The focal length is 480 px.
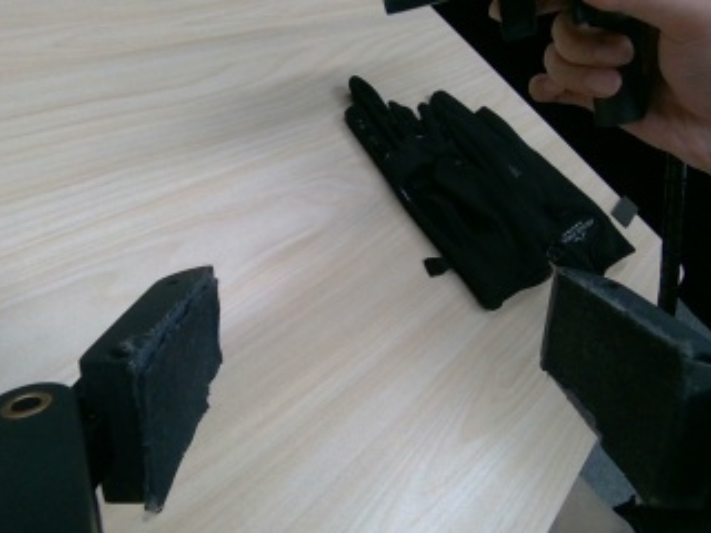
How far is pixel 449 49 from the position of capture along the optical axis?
1.684 feet

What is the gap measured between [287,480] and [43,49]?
11.78 inches

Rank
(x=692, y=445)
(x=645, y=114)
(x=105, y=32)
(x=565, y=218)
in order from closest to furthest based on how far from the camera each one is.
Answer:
(x=692, y=445) < (x=645, y=114) < (x=105, y=32) < (x=565, y=218)

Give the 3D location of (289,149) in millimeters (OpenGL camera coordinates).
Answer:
(-47, 83, -343)

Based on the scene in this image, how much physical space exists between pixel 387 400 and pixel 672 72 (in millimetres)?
215

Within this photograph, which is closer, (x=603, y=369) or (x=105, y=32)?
(x=603, y=369)

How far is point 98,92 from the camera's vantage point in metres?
0.298

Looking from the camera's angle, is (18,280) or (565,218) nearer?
(18,280)

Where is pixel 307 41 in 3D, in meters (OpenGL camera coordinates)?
(-0.042, 0.196, -0.416)

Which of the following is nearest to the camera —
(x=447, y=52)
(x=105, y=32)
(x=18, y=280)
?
(x=18, y=280)

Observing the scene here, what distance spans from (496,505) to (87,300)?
9.62 inches

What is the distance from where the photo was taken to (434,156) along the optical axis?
39.0 cm

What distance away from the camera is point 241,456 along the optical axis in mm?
228

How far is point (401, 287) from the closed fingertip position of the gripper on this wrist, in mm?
209

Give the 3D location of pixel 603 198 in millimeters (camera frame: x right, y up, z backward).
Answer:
(248, 68, -489)

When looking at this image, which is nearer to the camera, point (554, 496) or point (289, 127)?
point (554, 496)

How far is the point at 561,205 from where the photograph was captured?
16.87 inches

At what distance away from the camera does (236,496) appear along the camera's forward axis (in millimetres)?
219

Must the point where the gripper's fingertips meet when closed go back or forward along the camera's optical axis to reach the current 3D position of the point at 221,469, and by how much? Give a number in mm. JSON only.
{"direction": "forward", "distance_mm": 108}

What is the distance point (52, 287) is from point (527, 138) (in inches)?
17.03

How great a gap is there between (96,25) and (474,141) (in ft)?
0.989

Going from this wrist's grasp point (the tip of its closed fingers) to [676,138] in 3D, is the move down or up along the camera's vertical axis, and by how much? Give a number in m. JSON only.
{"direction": "up", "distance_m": 0.071}

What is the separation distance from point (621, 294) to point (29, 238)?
25.9 centimetres

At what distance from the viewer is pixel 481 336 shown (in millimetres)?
330

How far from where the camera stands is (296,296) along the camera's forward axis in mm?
285

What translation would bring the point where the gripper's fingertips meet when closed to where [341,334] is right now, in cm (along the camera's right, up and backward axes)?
(-1.5, -3.3, -17.2)

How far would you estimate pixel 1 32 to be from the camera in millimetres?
291
